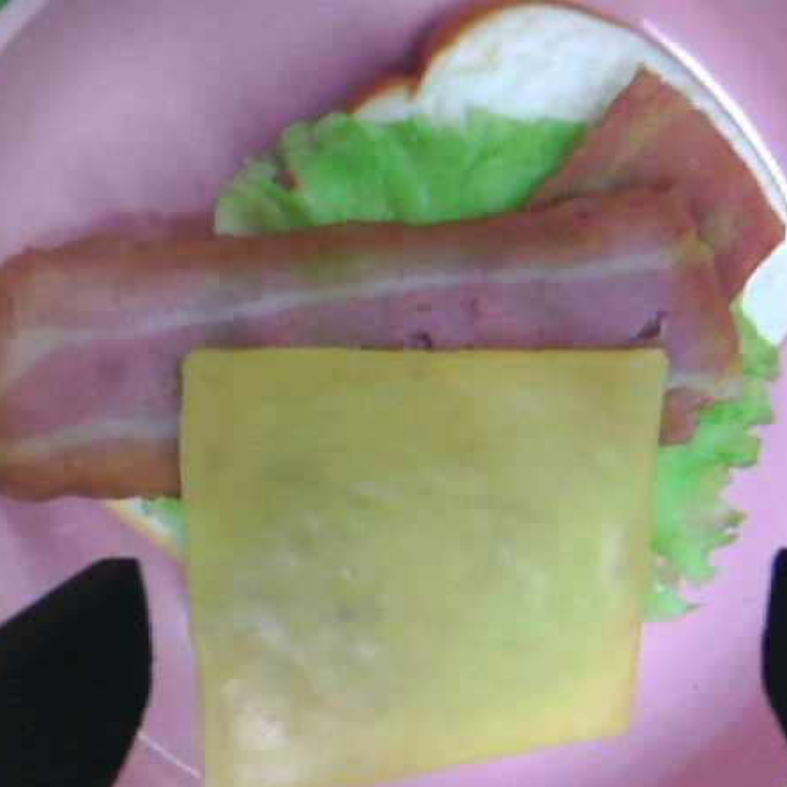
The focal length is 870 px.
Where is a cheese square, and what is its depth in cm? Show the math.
Position in the image: (418, 522)
Endpoints: (190, 578), (648, 578)
Apparent size = 648 - 190 = 458 px
Actual size ≈ 7.8 cm
Depth = focal length × actual size / apparent size = 870 × 7.8 / 458 = 14.8 cm
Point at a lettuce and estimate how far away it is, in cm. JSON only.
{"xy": [336, 168], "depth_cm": 15.1}
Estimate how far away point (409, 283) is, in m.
0.156
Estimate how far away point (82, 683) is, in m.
0.101
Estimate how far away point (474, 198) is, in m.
0.157
